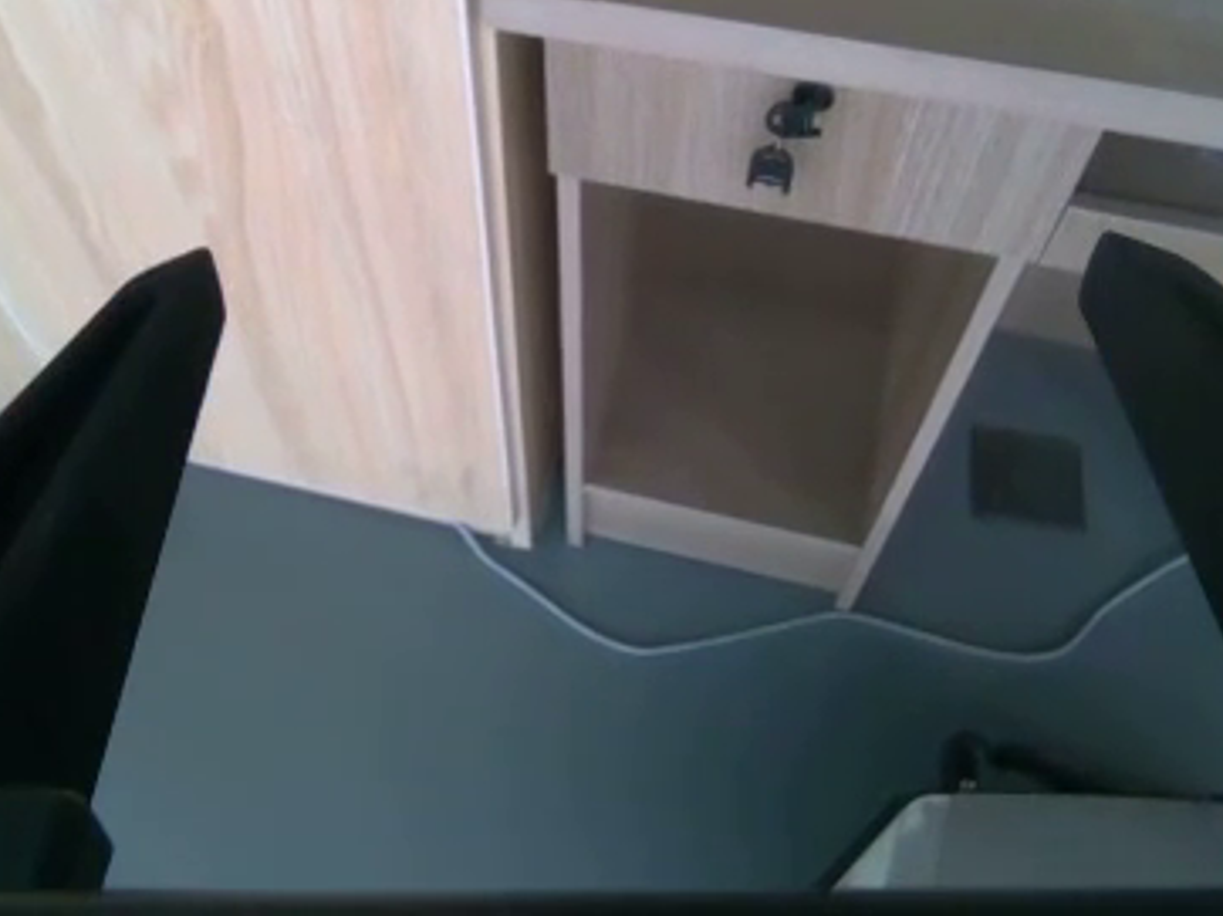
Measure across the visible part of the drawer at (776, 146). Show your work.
Actual size ≈ 29.2 cm
Endpoints: (552, 109), (1069, 195)
Size in pixels = √((1069 − 552)² + (195 − 109)²) = 524 px
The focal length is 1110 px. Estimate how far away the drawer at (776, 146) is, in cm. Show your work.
Distance from the camera = focal length × actual size ÷ size in pixels = 1110 × 29.2 ÷ 524 = 61.9 cm
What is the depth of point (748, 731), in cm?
104.4
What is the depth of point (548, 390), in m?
0.956
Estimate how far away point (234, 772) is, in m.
1.025
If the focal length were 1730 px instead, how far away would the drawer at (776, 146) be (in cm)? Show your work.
Distance from the camera = focal length × actual size ÷ size in pixels = 1730 × 29.2 ÷ 524 = 96.4 cm
